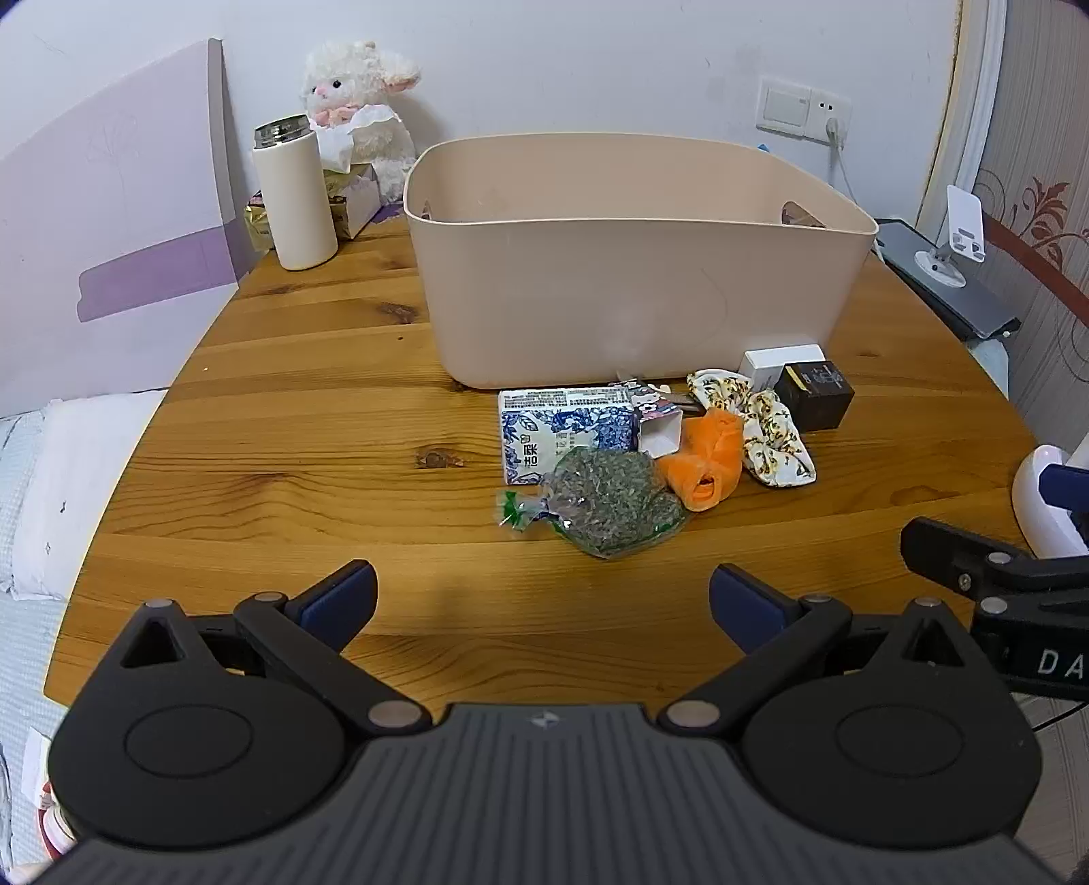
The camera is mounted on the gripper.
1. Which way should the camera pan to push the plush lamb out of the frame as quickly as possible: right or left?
right
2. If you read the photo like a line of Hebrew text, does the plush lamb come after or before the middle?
after
